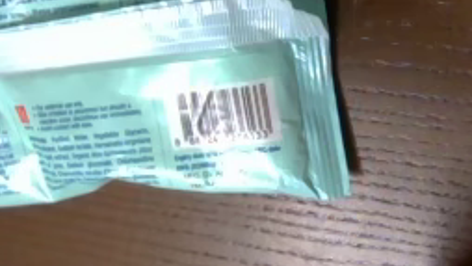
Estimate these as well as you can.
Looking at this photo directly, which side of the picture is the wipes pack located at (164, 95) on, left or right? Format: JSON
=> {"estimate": "left"}
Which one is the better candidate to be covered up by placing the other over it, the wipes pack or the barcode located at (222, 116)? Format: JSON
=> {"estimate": "the barcode"}
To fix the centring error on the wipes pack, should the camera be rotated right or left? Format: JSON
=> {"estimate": "left"}
